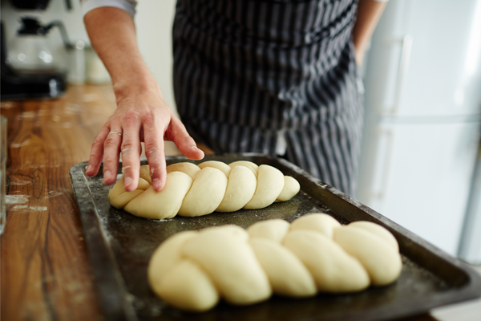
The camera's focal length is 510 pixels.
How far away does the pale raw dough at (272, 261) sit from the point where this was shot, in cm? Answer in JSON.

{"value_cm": 50.5}

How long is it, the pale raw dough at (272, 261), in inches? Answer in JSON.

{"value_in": 9.8}

